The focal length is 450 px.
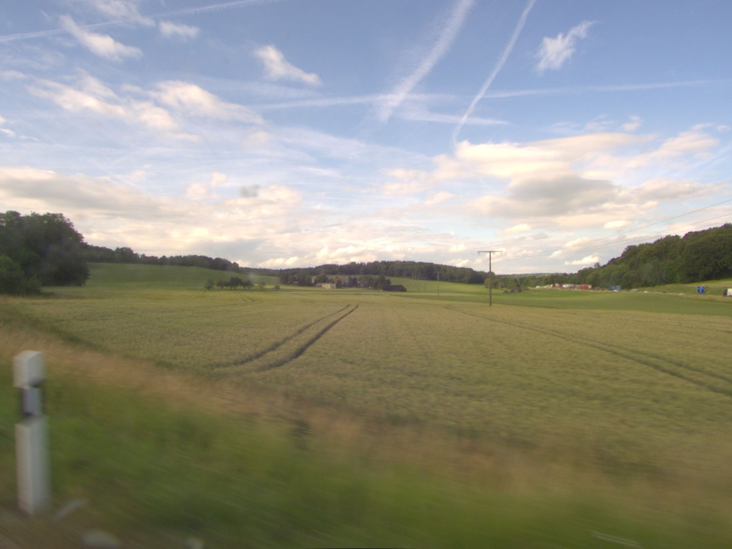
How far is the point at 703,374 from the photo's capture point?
22450mm

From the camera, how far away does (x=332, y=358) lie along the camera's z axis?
75.1 ft

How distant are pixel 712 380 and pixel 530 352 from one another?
8739 mm

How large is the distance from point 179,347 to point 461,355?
632 inches

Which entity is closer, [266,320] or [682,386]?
[682,386]

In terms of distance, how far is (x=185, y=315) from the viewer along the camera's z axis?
45.6m

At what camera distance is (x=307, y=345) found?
96.0 ft

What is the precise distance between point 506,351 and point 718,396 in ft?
36.0

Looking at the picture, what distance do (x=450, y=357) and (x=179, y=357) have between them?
46.7ft

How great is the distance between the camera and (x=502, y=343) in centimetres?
3104

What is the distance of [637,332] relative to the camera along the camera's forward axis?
42538 mm

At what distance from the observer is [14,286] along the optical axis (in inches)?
3044

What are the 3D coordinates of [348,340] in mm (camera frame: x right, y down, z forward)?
(-1148, 4243, 29812)

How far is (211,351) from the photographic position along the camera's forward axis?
24644 mm

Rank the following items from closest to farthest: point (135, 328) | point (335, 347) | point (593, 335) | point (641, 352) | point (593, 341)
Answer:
point (335, 347) → point (641, 352) → point (135, 328) → point (593, 341) → point (593, 335)

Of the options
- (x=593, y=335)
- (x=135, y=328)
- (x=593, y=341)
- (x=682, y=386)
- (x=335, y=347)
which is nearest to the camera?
(x=682, y=386)

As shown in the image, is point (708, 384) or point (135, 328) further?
point (135, 328)

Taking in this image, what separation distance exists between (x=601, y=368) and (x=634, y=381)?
260 cm

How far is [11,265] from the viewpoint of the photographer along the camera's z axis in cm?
7766

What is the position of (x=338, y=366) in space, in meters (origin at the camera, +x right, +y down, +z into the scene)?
(-1.32, 4.26, 21.48)

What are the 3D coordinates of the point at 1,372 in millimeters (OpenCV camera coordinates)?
(-6441, 1658, 7784)

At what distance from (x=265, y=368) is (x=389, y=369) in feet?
19.7

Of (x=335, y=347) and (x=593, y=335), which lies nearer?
(x=335, y=347)
